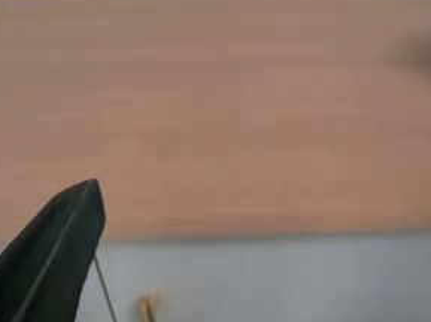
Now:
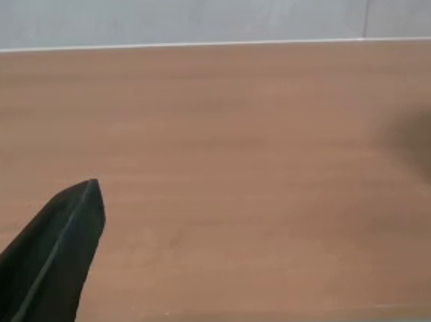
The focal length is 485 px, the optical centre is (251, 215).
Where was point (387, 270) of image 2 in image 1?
[405, 175]
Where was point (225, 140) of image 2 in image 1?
[220, 62]
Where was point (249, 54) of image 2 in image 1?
out of view
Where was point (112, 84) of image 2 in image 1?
[99, 18]
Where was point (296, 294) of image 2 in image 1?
[299, 199]
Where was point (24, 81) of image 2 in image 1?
[5, 17]
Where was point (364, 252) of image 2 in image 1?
[378, 159]
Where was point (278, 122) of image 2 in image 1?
[278, 47]
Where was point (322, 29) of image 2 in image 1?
out of view
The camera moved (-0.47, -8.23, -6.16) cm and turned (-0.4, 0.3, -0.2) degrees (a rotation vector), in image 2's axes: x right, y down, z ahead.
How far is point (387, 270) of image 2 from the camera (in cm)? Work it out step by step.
Match in image 1: (405, 175)
Lens distortion: small
Corrected for the turn = (405, 175) rotated by (0.4, -0.3, 0.2) degrees = (402, 172)
Disparity in y = 172 - 270 = -98 px
Pixels from centre = 172 - 215 = -43 px
Depth = (focal length × move down - pixels from centre × move ahead) / disparity = (485 × (-8.23) - (-43) × (-6.16)) / (-98) = (-3991.55 - 264.88) / (-98) = -4256.43 / (-98) = 43.4 cm
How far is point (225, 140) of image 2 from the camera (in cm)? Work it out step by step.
Match in image 1: (220, 62)
Lens distortion: small
Corrected for the turn = (220, 62) rotated by (0.4, -0.3, 0.2) degrees = (218, 58)
Disparity in y = 58 - 140 = -82 px
Pixels from centre = 58 - 215 = -157 px
Depth = (focal length × move down - pixels from centre × move ahead) / disparity = (485 × (-8.23) - (-157) × (-6.16)) / (-82) = (-3991.55 - 967.12) / (-82) = -4958.67 / (-82) = 60.5 cm
